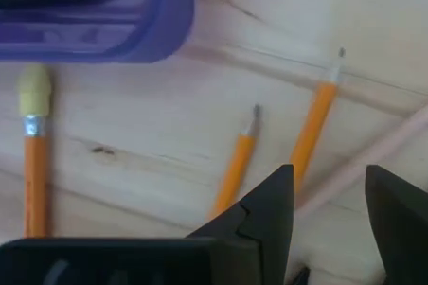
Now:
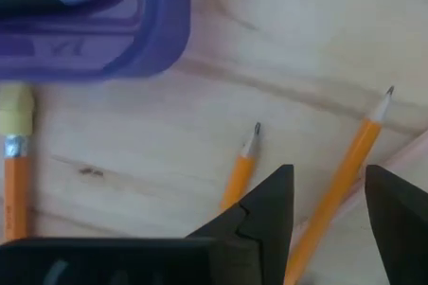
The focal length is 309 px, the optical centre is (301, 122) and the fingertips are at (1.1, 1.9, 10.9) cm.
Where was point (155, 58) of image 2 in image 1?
[159, 44]
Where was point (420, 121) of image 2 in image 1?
[410, 103]
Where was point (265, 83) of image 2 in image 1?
[266, 68]
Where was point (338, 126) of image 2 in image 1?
[332, 108]
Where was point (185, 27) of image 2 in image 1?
[188, 16]
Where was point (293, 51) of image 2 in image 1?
[291, 37]
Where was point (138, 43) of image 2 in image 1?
[141, 29]
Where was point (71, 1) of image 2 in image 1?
out of view
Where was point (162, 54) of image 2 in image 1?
[166, 40]
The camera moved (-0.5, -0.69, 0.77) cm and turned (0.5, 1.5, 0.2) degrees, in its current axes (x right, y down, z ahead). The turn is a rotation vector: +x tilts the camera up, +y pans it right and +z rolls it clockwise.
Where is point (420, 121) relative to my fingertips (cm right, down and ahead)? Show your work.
Same point in image 1: (410, 103)
Lens distortion: small
Corrected for the turn = (410, 103) rotated by (-0.5, -1.5, -0.2) degrees = (401, 105)
Disparity in x = 401 − 420 = -19 px
Pixels from centre = 401 − 301 = 100 px
Depth = (focal length × move right − pixels from centre × move ahead) ÷ disparity = (309 × (-0.5) − 100 × 0.77) ÷ (-19) = (-154.5 − 77) ÷ (-19) = -231.5 ÷ (-19) = 12.2 cm
Right of the camera = (x − centre x) × depth ÷ focal length = (420 − 301) × 12.2 ÷ 309 = 4.7 cm
Down from the camera = (y − centre y) × depth ÷ focal length = (121 − 122) × 12.2 ÷ 309 = 0.0 cm
Offset = (right, down, depth) − fingertips = (4.7, 0.0, 12.2) − (1.1, 1.9, 10.9) = (3.6, -1.9, 1.3) cm
Is that point where the fingertips would close? no
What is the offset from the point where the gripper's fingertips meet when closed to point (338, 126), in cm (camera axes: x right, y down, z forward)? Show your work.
Same point in image 1: (332, 108)
Lens distortion: small
Corrected for the turn = (332, 108) rotated by (-0.5, -1.5, -0.2) degrees = (324, 111)
Disparity in y = 111 − 126 = -15 px
Pixels from centre = 111 − 122 = -11 px
Depth = (focal length × move down − pixels from centre × move ahead) ÷ disparity = (309 × (-0.69) − (-11) × 0.77) ÷ (-15) = (-213.21 − (-8.47)) ÷ (-15) = -204.74 ÷ (-15) = 13.6 cm
Right of the camera = (x − centre x) × depth ÷ focal length = (338 − 301) × 13.6 ÷ 309 = 1.6 cm
Down from the camera = (y − centre y) × depth ÷ focal length = (126 − 122) × 13.6 ÷ 309 = 0.2 cm
Offset = (right, down, depth) − fingertips = (1.6, 0.2, 13.6) − (1.1, 1.9, 10.9) = (0.5, -1.7, 2.7) cm
Is that point where the fingertips would close? no
